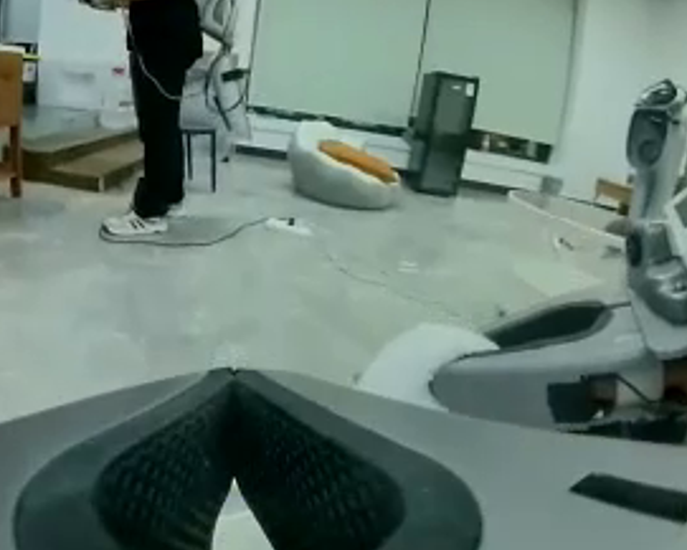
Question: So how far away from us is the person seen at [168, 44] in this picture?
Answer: Approx. 1.15 m.

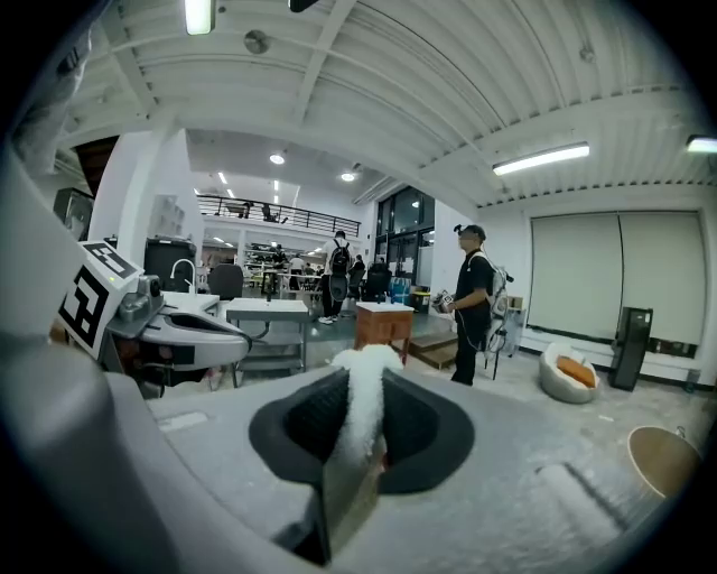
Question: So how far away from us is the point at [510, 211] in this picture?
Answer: Approx. 2.75 m.

